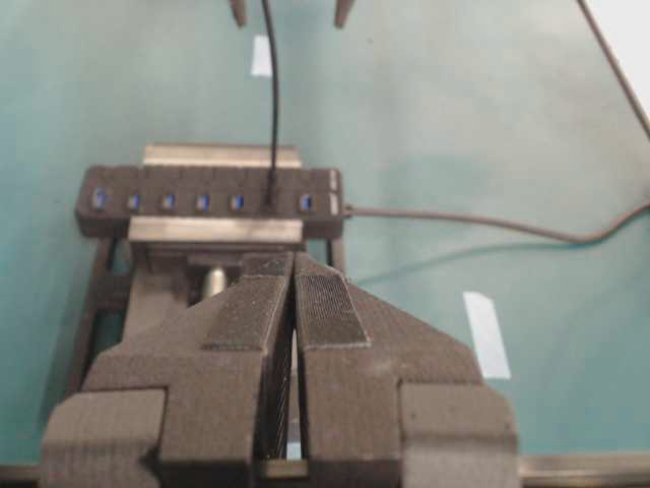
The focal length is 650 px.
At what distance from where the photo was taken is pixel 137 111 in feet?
1.688

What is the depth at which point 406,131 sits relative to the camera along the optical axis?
51.7cm

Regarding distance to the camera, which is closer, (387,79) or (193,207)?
(193,207)

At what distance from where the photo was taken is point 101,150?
1.585 ft

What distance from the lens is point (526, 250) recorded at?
1.455 feet

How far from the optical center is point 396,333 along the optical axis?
9.3cm

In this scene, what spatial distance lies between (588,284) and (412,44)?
284mm

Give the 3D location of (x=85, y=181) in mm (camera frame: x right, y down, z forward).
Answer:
(-140, -36, 397)

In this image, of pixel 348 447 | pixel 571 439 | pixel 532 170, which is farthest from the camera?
pixel 532 170

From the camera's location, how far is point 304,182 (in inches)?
15.92

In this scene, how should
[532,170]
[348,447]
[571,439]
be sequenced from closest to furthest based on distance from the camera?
[348,447], [571,439], [532,170]

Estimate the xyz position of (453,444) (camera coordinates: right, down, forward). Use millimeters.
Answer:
(16, 23, 72)

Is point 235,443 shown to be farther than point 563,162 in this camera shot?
No

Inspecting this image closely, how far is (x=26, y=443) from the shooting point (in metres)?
0.339

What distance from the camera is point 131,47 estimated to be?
57.0cm

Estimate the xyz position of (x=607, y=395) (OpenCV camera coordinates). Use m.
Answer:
(0.172, 0.091, 0.376)

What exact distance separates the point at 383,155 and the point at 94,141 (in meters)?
0.220

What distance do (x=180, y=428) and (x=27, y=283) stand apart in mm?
369

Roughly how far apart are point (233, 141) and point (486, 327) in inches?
9.25

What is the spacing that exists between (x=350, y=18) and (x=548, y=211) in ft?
0.911

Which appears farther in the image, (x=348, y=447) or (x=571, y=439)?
(x=571, y=439)

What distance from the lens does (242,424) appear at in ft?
0.244

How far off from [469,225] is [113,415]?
1.326 feet
